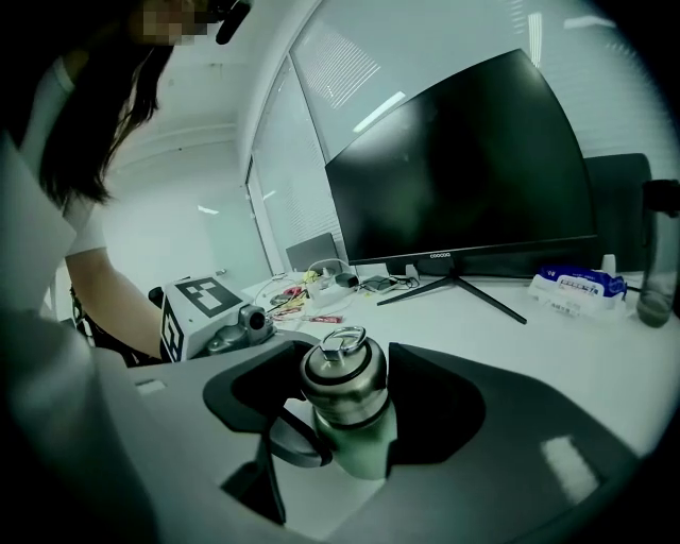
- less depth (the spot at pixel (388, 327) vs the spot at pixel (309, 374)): The spot at pixel (309, 374)
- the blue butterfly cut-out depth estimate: Blue butterfly cut-out not visible
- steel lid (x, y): (343, 376)
